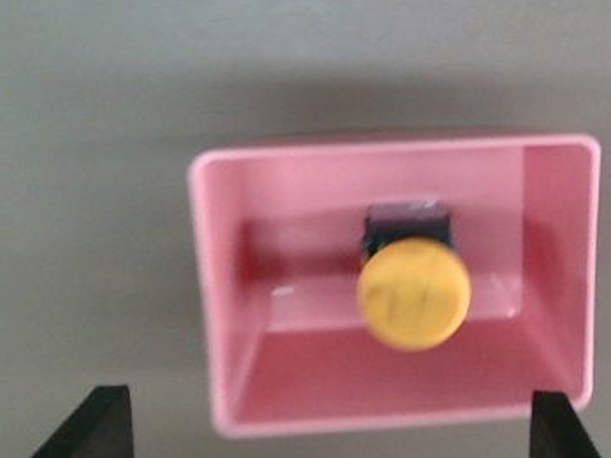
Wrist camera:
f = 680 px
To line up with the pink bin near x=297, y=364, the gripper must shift left.
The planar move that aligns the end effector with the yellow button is 0.9 inches to the right and 0.4 inches up.
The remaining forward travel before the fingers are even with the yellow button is 2.8 inches.
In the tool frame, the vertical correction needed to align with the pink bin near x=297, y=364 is 1.7 inches down.
